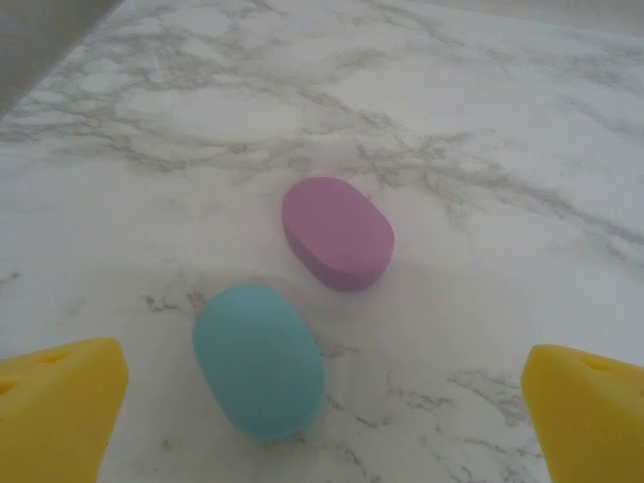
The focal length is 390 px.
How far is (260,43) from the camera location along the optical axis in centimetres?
30.1

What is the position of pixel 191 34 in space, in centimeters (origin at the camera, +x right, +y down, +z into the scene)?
(-10.0, -16.1, 30.4)

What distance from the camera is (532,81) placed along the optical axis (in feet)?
0.957

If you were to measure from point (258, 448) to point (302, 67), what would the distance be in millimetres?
247

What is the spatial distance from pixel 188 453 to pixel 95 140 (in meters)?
0.187

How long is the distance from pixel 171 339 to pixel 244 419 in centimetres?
5.7

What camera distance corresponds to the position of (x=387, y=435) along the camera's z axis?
153mm

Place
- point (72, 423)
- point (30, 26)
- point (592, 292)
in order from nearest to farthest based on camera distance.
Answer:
point (72, 423), point (592, 292), point (30, 26)

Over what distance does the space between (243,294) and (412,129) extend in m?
0.163

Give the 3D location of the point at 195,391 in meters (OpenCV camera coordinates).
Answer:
(-0.050, 0.061, 0.158)

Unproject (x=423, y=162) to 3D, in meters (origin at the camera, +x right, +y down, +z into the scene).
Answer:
(0.062, -0.047, 0.237)

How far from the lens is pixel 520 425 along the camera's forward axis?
0.516ft

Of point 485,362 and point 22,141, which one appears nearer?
point 485,362

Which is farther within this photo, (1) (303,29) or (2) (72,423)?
(1) (303,29)

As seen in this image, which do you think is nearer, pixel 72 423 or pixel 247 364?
pixel 72 423

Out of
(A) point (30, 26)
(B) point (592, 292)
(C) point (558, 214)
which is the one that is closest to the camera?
(B) point (592, 292)

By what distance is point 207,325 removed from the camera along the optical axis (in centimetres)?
14.8

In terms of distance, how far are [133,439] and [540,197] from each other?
0.776 ft

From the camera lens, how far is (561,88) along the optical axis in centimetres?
28.8

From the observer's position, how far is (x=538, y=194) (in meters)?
0.228

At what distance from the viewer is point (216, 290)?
18.4 centimetres

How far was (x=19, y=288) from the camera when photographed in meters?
0.179

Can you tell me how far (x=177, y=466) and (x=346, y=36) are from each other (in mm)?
309
